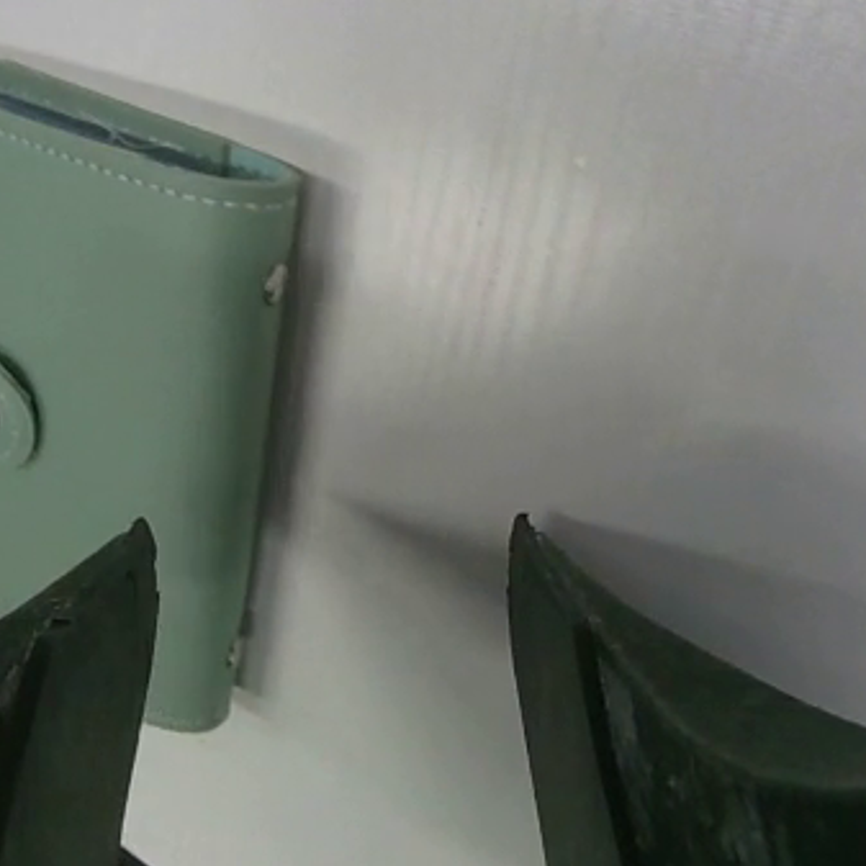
Is the gripper currently to the right of the card holder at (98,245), so that it must move left? Answer: Yes.
What's the depth to the card holder (metres)? Answer: 0.154 m.
